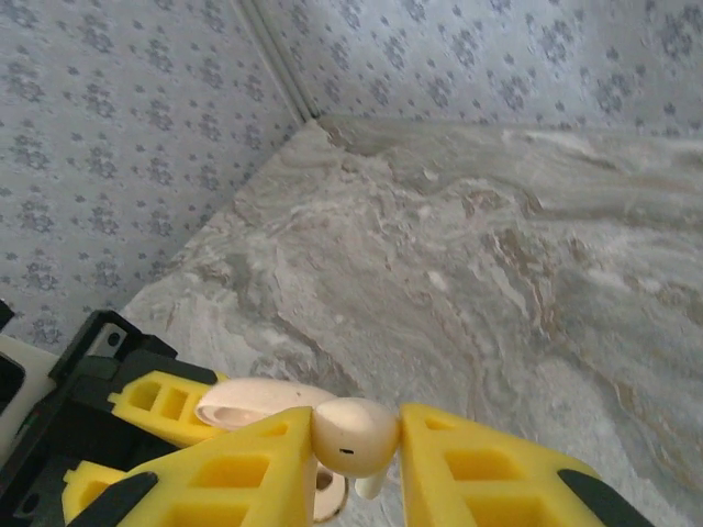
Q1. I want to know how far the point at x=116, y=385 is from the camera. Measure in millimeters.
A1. Close to 155mm.

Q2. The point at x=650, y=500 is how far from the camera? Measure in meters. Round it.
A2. 0.27m from the camera.

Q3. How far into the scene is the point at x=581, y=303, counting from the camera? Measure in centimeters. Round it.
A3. Around 37cm.

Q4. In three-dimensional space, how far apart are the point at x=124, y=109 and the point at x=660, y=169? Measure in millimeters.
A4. Somewhere around 689mm.

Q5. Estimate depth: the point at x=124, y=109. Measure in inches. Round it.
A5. The point at x=124, y=109 sits about 25in away.

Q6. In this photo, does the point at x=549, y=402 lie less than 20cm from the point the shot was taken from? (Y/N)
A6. N

